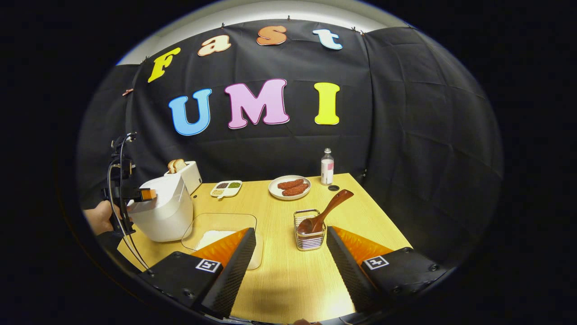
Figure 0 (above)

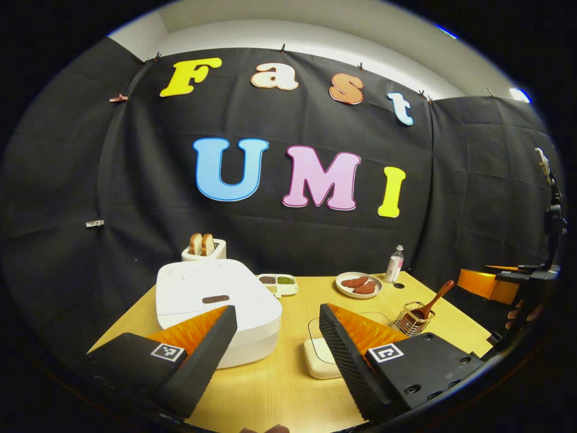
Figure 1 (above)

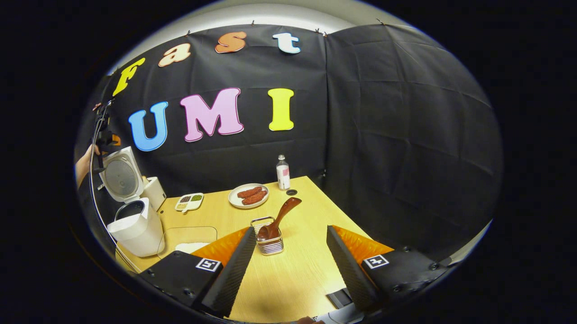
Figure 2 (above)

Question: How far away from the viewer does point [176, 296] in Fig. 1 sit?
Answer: Approx. 292 mm

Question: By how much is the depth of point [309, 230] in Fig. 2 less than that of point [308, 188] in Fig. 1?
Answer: 385 mm

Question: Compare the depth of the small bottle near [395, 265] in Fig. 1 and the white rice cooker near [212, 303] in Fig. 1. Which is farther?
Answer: The small bottle

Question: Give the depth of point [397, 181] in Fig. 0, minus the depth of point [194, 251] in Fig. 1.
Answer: 152 mm

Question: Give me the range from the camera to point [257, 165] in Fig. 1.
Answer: Approx. 783 mm

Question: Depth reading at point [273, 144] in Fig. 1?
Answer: Approx. 783 mm

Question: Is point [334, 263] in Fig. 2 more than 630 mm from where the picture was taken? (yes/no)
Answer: No

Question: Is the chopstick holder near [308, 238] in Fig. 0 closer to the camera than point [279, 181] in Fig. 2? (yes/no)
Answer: Yes

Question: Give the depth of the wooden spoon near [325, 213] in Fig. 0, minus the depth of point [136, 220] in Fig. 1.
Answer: -348 mm

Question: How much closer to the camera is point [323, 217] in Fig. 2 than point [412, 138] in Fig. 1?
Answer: 349 mm

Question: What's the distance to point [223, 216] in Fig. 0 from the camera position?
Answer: Approx. 385 mm

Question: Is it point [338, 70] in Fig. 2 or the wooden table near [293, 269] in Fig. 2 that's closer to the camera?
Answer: The wooden table near [293, 269] in Fig. 2

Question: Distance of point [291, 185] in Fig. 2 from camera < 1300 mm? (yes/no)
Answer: Yes

